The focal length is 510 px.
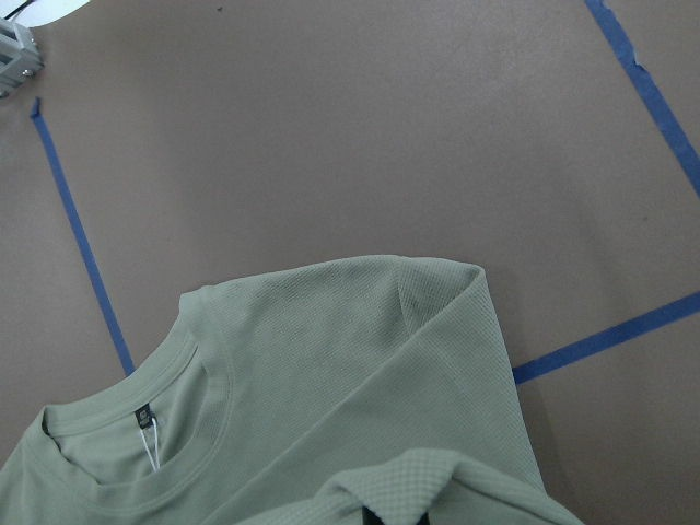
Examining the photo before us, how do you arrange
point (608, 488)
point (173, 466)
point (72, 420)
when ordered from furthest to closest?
1. point (72, 420)
2. point (173, 466)
3. point (608, 488)

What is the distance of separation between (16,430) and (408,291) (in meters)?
0.349

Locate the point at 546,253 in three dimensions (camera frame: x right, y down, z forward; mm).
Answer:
(116, -5, 300)

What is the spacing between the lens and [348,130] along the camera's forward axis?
0.341 meters

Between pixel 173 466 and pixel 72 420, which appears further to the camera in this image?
pixel 72 420

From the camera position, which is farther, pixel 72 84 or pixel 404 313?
pixel 72 84

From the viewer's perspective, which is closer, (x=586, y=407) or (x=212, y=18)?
(x=586, y=407)

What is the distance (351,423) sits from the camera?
326 millimetres

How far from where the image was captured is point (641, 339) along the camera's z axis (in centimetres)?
28.2

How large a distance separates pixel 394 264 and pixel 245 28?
8.10 inches

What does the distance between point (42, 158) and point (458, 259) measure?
1.152 ft

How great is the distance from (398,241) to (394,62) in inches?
4.64

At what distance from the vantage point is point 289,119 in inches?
13.95

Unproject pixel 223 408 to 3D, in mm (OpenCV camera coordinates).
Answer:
(-90, 104, 356)

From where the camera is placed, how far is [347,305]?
333mm

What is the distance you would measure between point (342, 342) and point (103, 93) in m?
0.279

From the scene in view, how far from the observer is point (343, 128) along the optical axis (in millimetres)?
342

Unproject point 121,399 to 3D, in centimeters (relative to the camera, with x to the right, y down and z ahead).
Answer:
(-17.4, 10.5, 38.3)

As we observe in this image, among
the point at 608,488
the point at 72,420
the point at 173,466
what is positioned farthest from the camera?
the point at 72,420

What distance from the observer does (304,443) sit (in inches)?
13.22

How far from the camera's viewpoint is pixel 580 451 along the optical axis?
0.948 ft

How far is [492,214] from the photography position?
310 mm

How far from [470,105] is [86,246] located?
31.0cm
